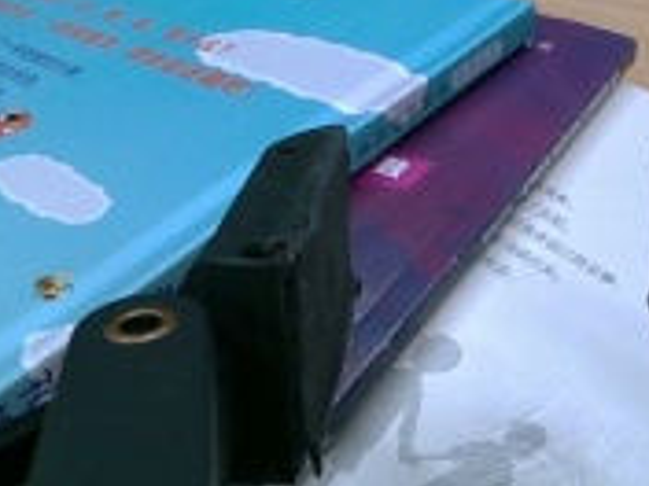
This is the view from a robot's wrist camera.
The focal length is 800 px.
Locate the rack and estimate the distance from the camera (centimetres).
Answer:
not in the image
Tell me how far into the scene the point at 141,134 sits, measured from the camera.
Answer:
18.1 centimetres
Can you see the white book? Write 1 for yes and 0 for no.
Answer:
1
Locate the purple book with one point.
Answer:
499,138
